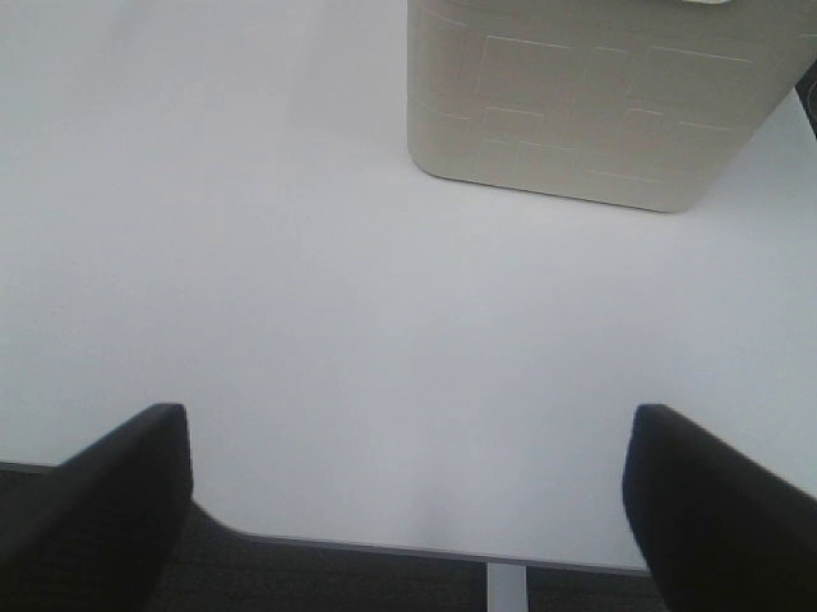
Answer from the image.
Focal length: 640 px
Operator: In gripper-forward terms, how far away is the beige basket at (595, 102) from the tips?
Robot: The gripper's remaining advance to be level with the beige basket at (595, 102) is 27.4 cm.
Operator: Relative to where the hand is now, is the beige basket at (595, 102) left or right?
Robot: Measured against the claw, the beige basket at (595, 102) lies right.
